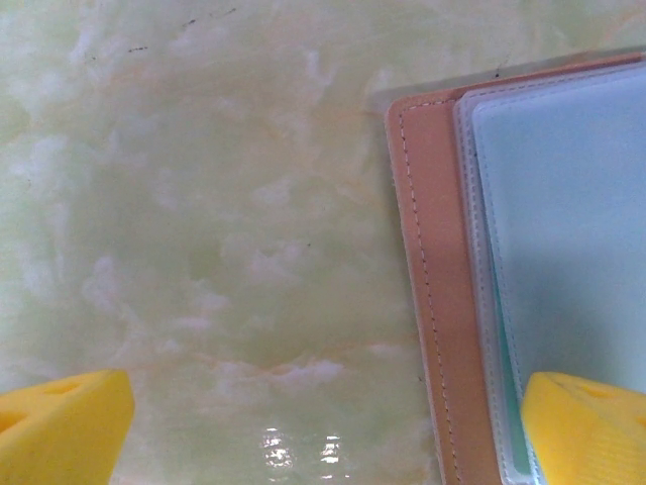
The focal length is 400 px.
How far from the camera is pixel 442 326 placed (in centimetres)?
10.2

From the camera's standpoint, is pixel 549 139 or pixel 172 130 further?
pixel 172 130

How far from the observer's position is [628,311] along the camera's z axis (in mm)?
90

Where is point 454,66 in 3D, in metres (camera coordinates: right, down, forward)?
(0.034, -0.045, 0.101)

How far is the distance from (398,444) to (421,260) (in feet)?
0.159

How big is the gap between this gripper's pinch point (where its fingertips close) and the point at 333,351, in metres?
0.010

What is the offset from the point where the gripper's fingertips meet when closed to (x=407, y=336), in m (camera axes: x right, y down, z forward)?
(0.021, -0.005, 0.008)

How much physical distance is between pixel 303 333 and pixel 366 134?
0.181 feet

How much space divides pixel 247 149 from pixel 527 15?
7.9 cm

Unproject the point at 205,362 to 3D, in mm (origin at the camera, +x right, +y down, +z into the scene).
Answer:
(-32, 33, 109)

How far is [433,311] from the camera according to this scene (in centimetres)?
10.2

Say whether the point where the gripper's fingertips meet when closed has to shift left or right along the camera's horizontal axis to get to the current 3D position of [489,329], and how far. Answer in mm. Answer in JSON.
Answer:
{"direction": "right", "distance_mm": 40}

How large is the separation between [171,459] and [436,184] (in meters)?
0.104

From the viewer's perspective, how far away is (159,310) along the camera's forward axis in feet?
0.361

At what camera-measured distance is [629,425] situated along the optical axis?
2.57 inches

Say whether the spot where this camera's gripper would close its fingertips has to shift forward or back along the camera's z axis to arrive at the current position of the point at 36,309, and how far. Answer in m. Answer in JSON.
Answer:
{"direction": "forward", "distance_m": 0.019}

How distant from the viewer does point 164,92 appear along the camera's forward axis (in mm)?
110

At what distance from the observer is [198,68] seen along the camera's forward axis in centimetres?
10.8

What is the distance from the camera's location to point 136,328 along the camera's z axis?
0.111m

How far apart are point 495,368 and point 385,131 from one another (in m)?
0.066

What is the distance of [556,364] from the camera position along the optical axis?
0.093 metres

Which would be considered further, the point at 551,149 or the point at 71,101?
the point at 71,101

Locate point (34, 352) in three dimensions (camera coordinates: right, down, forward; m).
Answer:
(-0.084, 0.032, 0.114)

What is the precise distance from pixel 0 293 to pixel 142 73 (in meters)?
0.076

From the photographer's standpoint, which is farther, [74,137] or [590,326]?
[74,137]
